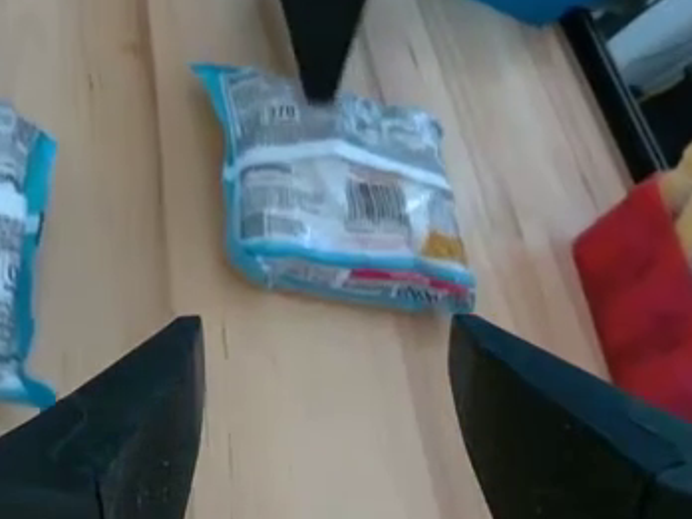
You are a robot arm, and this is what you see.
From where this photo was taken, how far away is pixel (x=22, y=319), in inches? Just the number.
7.4
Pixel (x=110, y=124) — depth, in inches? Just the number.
10.7
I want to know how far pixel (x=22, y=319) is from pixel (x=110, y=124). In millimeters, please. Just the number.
116
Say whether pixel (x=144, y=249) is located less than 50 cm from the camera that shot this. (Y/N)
Y.
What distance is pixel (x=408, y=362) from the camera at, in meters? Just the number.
0.313
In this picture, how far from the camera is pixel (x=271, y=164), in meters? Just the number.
0.276
